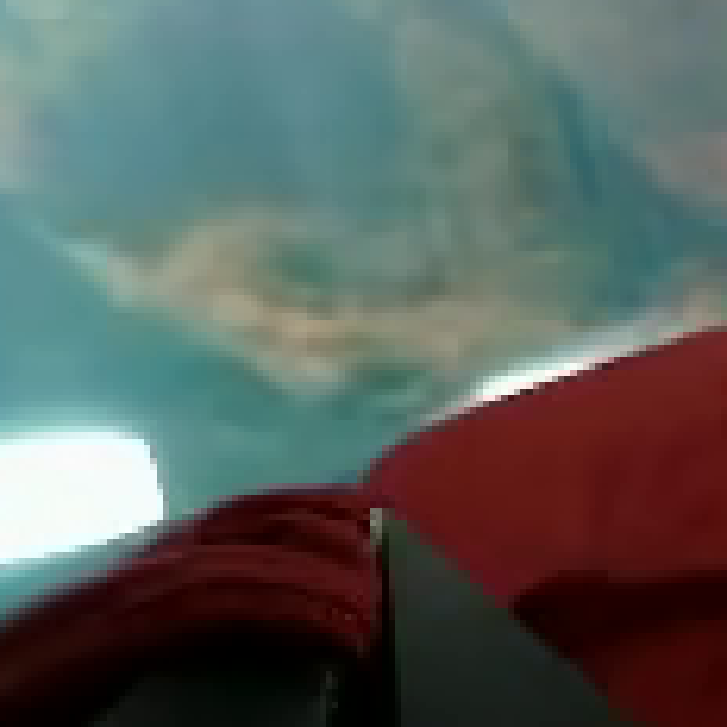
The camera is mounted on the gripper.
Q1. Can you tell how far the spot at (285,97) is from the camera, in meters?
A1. 0.487

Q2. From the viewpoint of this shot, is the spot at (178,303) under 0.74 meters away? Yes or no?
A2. Yes

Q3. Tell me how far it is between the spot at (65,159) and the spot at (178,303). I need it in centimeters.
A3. 5.2

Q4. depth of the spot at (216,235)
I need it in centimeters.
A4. 45.3

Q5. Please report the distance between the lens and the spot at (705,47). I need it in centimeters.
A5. 65.8

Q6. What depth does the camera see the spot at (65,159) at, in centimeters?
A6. 42.6

